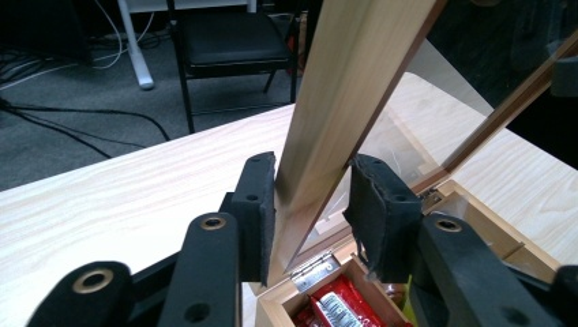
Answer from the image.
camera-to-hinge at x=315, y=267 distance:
8.6 inches
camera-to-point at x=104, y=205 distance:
12.6 inches
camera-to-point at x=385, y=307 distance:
8.2 inches
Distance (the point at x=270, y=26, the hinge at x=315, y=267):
46.5 inches
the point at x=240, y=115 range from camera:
57.5 inches
